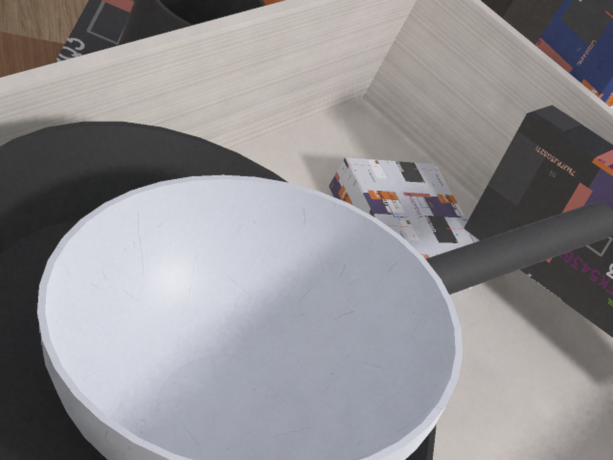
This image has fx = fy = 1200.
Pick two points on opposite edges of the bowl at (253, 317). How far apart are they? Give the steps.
True size ≈ 17.2 cm
Edges: (38, 317), (457, 317)
Size in pixels = 457 - 38 = 419 px
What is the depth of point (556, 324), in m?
0.793
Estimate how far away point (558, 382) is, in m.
0.751
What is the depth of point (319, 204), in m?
0.555
